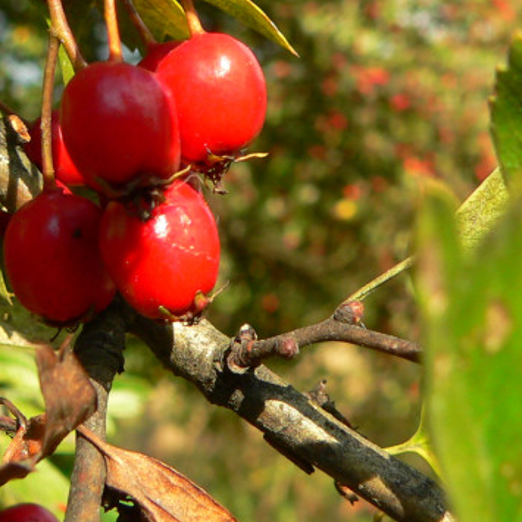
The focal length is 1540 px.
<question>Please, the length of the berry cluster seen at (137, 183), in mm? A rough figure will do.</question>
<answer>28</answer>
